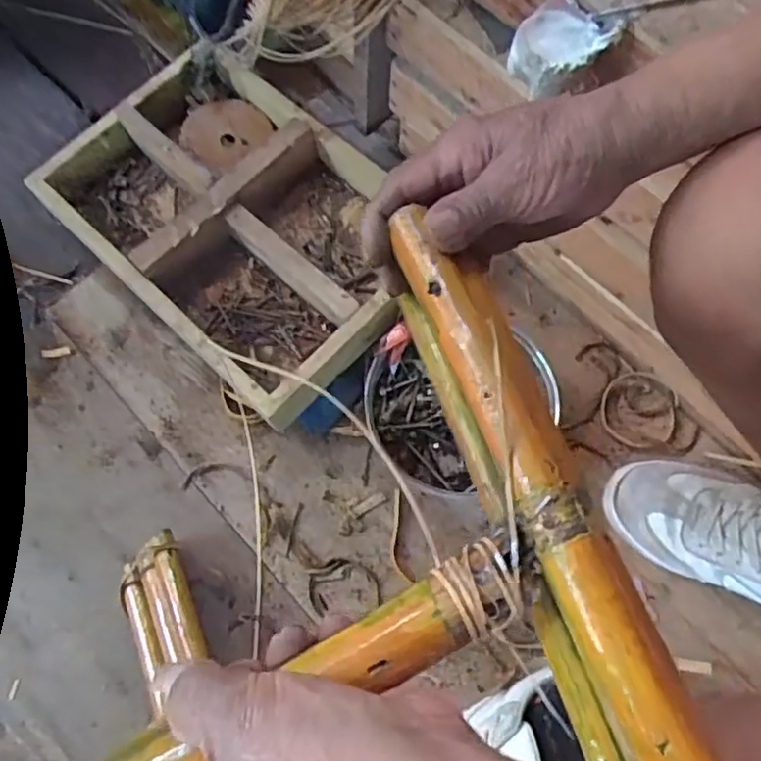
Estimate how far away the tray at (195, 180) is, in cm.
64.5
